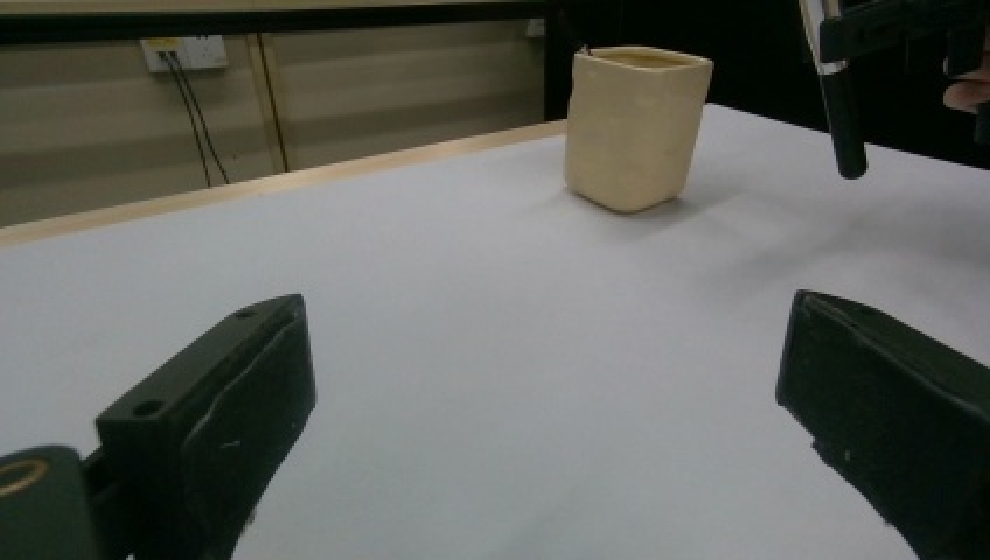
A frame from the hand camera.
<question>Hey, how wide's the cup? Tell me briefly.</question>
<answer>The cup: about 95 millimetres.</answer>
